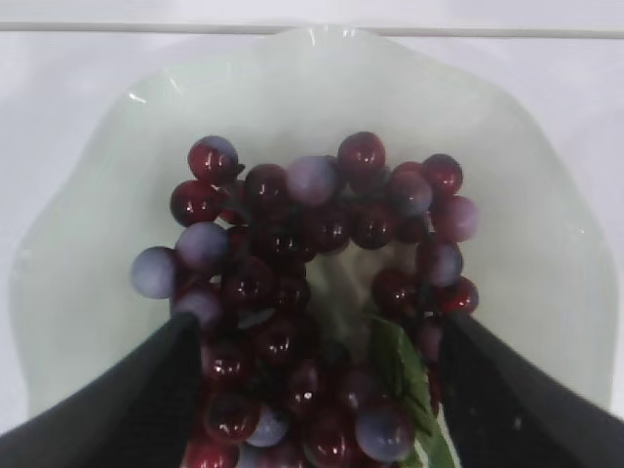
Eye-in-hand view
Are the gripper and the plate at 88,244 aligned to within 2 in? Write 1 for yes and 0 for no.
0

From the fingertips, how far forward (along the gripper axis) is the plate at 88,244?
Roughly 9 cm

